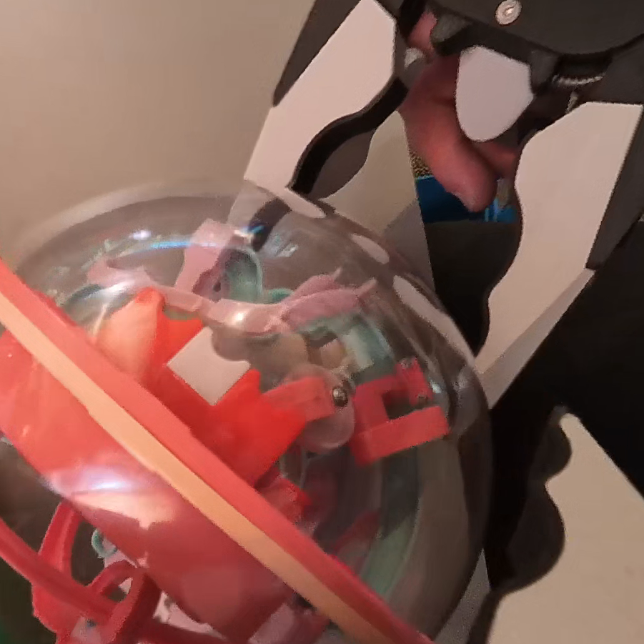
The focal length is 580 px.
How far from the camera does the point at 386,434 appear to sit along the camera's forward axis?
0.415ft

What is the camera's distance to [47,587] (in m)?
0.098

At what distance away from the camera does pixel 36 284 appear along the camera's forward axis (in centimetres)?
12.8

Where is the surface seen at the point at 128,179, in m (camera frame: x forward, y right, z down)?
(0.315, -0.104, -0.072)

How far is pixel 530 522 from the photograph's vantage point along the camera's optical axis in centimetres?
9.8

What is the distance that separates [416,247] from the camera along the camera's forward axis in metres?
0.308

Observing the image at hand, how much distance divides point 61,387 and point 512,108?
0.529ft

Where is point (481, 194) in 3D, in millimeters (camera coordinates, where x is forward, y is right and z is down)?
(247, 57, -44)

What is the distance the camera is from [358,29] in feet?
0.663

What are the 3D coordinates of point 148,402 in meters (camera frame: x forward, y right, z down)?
(0.098, -0.031, 0.014)

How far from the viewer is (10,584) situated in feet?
0.347

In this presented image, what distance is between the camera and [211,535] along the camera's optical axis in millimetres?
95

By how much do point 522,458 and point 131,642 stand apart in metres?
0.245

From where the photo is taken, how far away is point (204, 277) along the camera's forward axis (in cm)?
13.3
